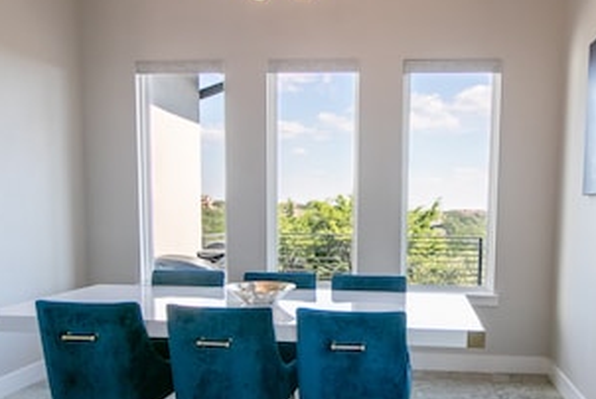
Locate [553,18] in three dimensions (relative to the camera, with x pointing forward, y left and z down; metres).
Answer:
(3.82, -1.85, -1.28)

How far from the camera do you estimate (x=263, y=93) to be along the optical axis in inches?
168

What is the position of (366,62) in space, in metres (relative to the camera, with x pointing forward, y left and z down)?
(4.09, -0.53, -0.99)

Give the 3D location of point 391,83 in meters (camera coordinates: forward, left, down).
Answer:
(4.05, -0.72, -0.84)

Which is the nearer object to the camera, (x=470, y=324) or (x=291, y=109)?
(x=470, y=324)

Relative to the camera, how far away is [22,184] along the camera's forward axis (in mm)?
3953

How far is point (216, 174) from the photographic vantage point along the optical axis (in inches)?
174

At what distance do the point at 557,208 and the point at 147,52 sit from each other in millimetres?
3320

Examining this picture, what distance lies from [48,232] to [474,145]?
3223 mm

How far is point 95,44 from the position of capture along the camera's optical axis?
4.57 m

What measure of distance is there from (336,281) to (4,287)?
7.15 ft

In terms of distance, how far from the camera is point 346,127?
13.8 ft

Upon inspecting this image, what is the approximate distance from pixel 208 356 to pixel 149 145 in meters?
2.65

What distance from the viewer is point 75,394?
2.43 m

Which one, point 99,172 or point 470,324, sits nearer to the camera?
point 470,324

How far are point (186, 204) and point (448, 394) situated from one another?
2588 millimetres

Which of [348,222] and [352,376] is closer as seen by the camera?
[352,376]

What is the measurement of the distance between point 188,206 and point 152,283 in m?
1.26

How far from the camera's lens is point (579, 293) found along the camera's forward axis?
10.2 feet

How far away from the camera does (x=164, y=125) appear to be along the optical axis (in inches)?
185

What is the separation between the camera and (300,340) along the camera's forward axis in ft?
7.19
